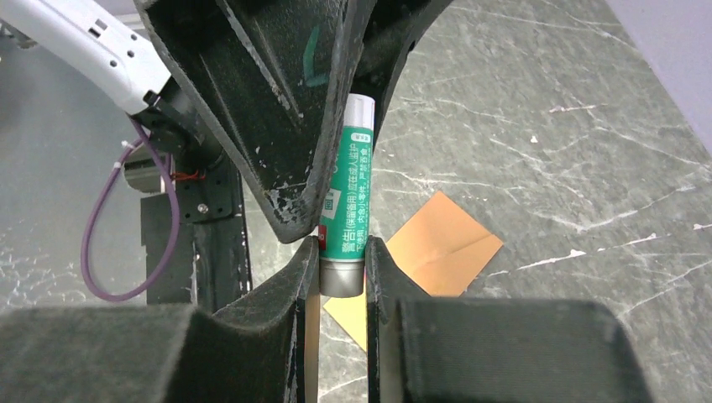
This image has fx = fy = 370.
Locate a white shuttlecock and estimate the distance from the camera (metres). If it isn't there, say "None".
None

Range to the green glue stick in metres? Round it. If it isn't there, say "None".
0.13 metres

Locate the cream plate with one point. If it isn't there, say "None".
None

